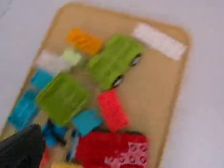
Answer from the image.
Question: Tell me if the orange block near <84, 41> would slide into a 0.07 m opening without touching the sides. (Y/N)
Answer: Y

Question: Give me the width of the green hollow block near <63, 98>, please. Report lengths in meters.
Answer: around 0.068 m

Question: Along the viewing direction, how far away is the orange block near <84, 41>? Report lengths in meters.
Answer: around 0.364 m

